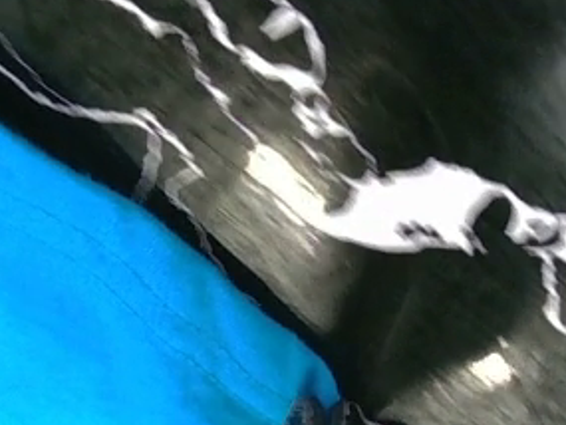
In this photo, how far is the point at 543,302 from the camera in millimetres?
127

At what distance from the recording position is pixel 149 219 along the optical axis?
0.448ft

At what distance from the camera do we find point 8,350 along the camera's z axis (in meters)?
0.156

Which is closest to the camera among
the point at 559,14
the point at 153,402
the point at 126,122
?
the point at 559,14

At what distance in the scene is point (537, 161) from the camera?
11.7 centimetres

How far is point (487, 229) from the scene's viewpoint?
0.404ft

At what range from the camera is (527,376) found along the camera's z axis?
0.134 metres

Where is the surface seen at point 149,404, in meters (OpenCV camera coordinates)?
(-0.027, 0.038, 0.154)

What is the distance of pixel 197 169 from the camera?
0.131 meters

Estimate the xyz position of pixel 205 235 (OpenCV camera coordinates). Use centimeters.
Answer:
(-1.3, 0.4, 13.6)

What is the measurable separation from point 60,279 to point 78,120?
0.030m

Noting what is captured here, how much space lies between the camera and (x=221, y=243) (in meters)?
0.136

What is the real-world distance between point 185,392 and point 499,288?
2.50 inches

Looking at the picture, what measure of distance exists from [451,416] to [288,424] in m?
0.033

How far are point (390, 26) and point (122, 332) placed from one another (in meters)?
0.074

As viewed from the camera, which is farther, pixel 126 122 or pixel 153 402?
pixel 153 402

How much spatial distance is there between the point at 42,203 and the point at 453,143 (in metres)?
0.070

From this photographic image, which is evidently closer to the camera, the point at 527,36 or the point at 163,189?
the point at 527,36

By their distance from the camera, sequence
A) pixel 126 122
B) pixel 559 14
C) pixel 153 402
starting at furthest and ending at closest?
1. pixel 153 402
2. pixel 126 122
3. pixel 559 14

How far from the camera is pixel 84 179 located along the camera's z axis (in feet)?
0.447

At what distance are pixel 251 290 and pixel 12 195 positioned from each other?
44mm

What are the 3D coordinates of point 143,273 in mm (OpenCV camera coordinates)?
(-24, 11, 139)
